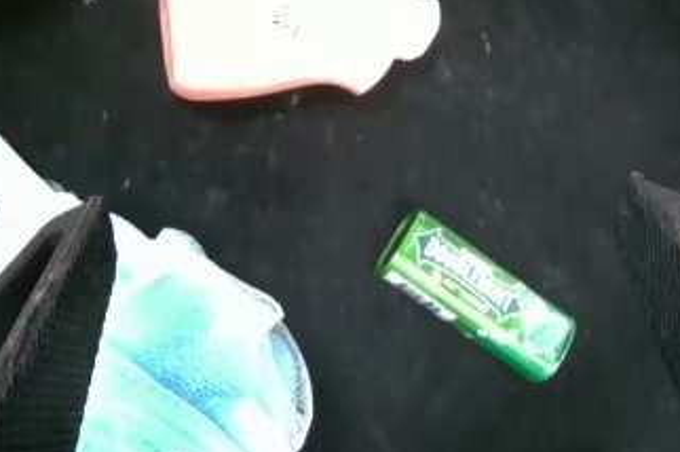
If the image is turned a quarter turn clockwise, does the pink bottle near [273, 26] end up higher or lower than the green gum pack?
Higher
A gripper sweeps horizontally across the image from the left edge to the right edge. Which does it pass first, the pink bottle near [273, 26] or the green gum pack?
The pink bottle
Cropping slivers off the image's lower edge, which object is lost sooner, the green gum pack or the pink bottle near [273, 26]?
The green gum pack
